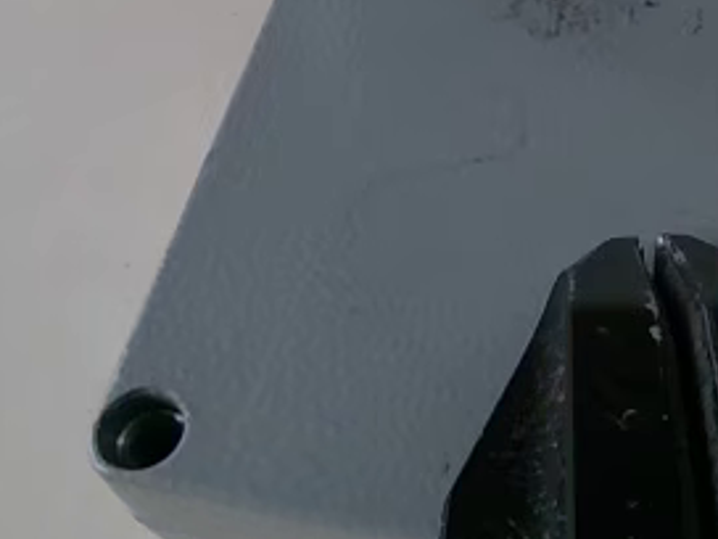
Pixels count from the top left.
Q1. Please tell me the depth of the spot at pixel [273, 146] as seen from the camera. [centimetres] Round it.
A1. 11

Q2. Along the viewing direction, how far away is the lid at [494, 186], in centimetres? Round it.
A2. 11

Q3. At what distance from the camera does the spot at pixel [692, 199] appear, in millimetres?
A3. 106

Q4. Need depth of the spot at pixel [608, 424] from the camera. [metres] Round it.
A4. 0.07

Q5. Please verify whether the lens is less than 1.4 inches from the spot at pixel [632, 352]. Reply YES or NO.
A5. NO

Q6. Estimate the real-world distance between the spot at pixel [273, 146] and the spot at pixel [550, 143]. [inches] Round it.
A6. 1

